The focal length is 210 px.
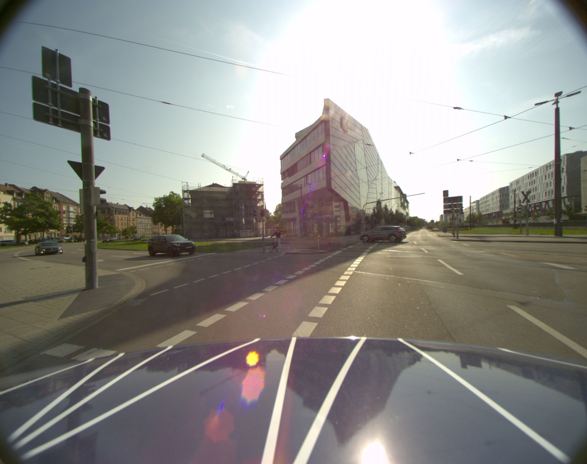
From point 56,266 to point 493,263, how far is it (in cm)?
2366

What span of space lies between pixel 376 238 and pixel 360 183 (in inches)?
1114

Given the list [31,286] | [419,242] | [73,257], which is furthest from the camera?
[73,257]

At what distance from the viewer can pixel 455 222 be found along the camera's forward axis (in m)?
22.2

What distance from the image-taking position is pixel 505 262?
8041 mm

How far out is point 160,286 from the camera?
715cm

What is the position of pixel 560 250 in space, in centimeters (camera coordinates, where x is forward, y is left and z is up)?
(1077, -1389, -86)

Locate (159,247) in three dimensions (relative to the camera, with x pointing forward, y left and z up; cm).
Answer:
(1598, 1047, -100)

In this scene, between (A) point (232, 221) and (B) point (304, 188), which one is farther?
(A) point (232, 221)

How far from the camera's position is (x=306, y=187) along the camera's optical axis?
39.5 m

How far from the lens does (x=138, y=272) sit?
33.4 feet

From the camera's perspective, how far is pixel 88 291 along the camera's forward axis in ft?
20.8

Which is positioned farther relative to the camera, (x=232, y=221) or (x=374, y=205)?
(x=232, y=221)

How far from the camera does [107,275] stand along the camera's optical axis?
383 inches

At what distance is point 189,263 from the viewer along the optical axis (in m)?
12.4

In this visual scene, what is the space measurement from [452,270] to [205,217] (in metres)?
45.2

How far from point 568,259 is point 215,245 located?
91.0 feet

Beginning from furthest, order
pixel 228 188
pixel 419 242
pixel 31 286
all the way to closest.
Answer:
pixel 228 188, pixel 419 242, pixel 31 286

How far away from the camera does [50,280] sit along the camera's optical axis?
838cm

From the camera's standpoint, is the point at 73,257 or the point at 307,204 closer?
the point at 73,257

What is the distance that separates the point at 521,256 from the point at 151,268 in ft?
59.8

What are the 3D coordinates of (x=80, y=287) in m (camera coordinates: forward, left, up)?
(7.24, 7.52, -1.87)

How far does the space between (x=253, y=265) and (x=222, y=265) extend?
2001mm
